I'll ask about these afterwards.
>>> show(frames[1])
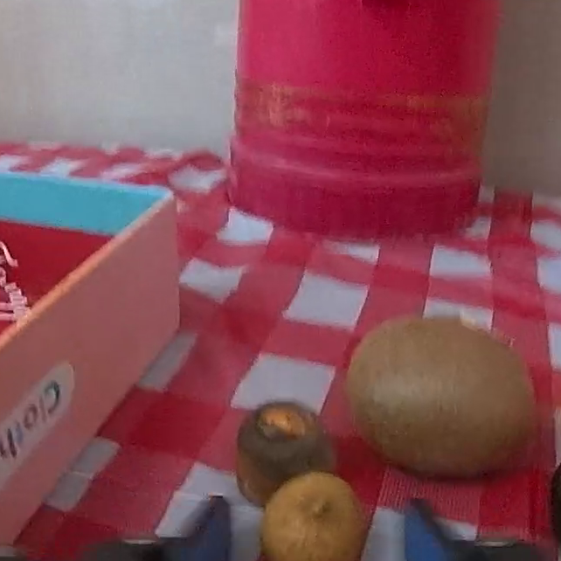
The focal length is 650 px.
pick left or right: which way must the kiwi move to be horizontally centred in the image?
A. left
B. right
A. left
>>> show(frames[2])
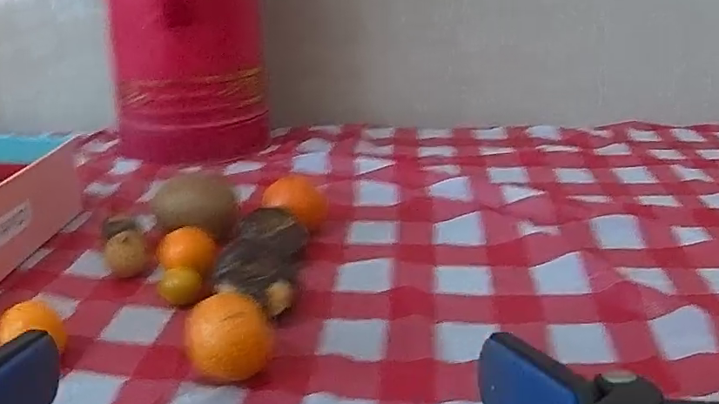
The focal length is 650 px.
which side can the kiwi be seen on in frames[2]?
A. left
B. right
A. left
